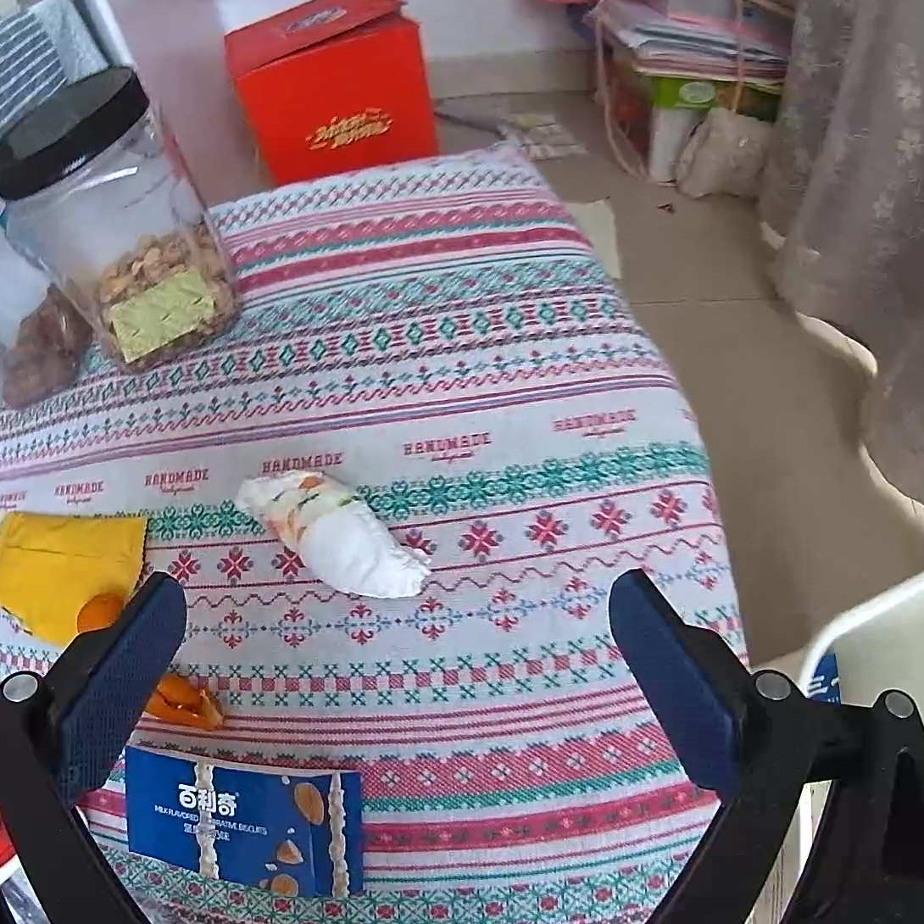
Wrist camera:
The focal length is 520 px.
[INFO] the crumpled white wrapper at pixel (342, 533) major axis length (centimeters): 8
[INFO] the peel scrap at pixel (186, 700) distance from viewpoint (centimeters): 19
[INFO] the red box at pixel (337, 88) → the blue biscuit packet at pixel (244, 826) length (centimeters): 76
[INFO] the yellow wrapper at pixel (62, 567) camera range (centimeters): 24
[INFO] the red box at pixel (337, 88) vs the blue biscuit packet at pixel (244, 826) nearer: blue biscuit packet
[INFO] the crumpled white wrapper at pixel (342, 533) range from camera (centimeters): 20
